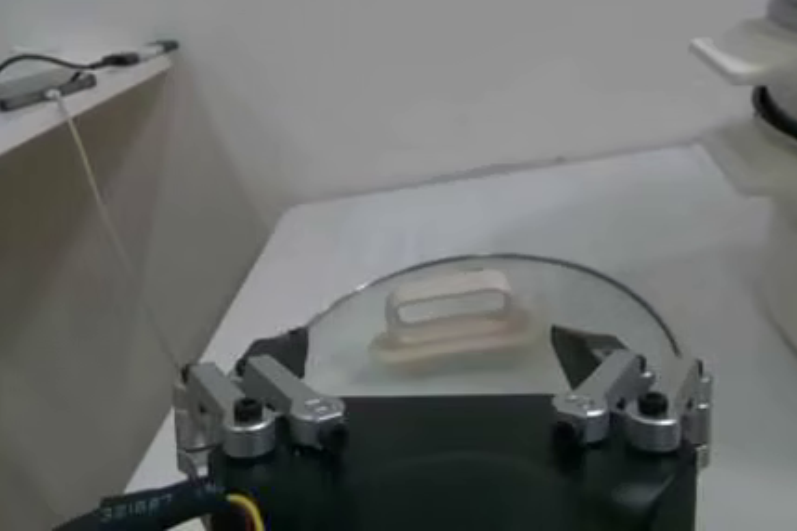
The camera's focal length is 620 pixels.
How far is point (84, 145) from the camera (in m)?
0.763
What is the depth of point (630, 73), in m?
0.664
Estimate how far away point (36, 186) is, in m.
0.794
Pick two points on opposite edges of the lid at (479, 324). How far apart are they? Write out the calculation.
Physical span ≈ 26.7 cm
Endpoints: (308, 327), (661, 321)
Span in pixels = √((661 − 308)² + (327 − 321)²) = 353 px
